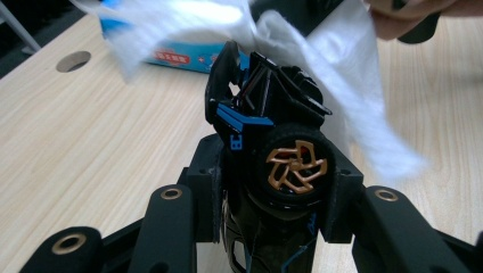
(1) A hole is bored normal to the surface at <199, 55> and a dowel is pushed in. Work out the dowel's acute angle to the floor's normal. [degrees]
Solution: 85
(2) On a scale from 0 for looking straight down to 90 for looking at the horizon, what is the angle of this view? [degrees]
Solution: 37
